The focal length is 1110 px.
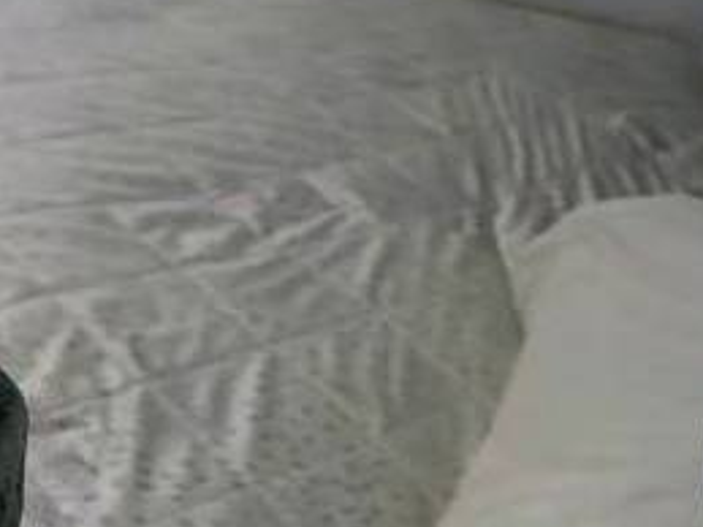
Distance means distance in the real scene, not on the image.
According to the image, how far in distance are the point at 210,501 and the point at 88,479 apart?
65mm

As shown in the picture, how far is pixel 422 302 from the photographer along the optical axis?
2.581 feet

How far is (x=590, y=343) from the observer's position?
555mm

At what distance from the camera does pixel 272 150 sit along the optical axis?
92.6 centimetres

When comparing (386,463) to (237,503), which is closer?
(237,503)

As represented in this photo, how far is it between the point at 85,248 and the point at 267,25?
1.615 ft

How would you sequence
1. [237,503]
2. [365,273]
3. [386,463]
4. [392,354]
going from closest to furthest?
[237,503] < [386,463] < [392,354] < [365,273]

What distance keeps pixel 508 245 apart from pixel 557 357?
0.334 metres

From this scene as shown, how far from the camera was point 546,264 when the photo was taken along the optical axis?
0.749m

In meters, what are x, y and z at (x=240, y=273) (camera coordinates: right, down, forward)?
(-0.076, 0.008, 0.761)

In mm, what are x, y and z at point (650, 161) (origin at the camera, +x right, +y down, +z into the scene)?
(289, -96, 1083)

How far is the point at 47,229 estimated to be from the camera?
74.6 centimetres

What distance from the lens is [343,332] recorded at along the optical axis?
0.731 m

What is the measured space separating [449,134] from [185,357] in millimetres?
450

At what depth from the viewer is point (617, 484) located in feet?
1.477

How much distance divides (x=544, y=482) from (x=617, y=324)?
0.417 feet

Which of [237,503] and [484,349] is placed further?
[484,349]

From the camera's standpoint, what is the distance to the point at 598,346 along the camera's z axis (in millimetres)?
549

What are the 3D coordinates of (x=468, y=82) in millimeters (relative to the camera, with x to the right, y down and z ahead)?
(119, -181, 1143)

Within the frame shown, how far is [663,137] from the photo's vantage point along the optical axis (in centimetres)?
114.1

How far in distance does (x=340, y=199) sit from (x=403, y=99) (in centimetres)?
22.6

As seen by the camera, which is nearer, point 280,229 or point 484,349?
point 484,349

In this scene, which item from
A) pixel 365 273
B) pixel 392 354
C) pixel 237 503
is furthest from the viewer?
pixel 365 273
